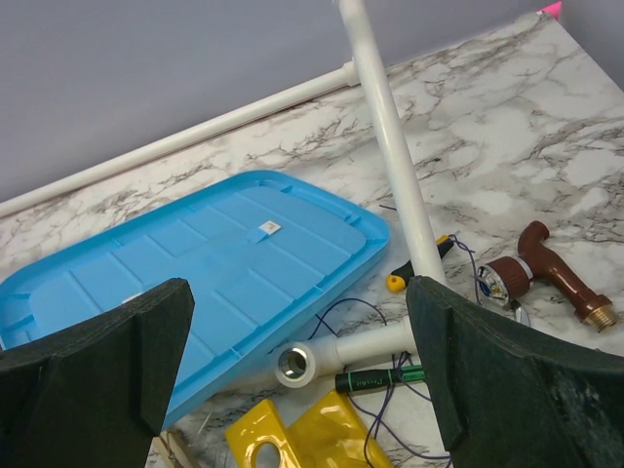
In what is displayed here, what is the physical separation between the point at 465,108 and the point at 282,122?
10.53 inches

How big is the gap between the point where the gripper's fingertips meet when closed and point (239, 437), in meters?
0.177

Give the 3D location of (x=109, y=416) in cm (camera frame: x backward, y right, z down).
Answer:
(-8.9, -4.8, 4.3)

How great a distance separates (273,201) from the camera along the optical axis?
47.2 centimetres

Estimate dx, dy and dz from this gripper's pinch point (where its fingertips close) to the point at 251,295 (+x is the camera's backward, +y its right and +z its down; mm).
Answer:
(-192, -51, 34)

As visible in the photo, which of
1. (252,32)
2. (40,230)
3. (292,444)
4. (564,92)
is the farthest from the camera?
(40,230)

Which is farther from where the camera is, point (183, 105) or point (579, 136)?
point (183, 105)

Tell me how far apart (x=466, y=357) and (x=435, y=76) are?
524mm

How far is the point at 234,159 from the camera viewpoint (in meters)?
0.587

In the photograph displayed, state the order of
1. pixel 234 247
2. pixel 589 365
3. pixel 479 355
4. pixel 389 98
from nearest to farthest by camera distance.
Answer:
pixel 589 365, pixel 479 355, pixel 389 98, pixel 234 247

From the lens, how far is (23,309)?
0.331 m

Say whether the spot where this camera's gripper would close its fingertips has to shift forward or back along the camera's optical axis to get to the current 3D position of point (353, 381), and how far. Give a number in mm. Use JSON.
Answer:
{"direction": "forward", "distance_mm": 185}

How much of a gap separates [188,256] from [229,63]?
0.320 metres

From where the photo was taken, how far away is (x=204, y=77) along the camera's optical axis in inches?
22.36

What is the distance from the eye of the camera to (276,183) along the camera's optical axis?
1.680 ft

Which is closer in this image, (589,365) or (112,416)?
(589,365)

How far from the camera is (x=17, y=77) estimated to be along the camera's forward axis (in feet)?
1.753

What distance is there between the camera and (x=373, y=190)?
46.2 centimetres

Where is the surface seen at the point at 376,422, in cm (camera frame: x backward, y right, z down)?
(-32.6, 5.3, 16.0)

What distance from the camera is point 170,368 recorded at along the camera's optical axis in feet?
0.410

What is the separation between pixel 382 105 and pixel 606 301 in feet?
0.801

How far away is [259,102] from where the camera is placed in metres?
0.599

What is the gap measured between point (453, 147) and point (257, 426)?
36.9cm

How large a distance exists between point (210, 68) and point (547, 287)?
0.512 meters

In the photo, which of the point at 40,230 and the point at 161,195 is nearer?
the point at 161,195

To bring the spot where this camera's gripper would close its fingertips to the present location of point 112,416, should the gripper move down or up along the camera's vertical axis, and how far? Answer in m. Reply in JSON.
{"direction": "down", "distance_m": 0.024}

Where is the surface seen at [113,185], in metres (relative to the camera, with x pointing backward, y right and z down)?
(-0.664, -0.352, -0.088)
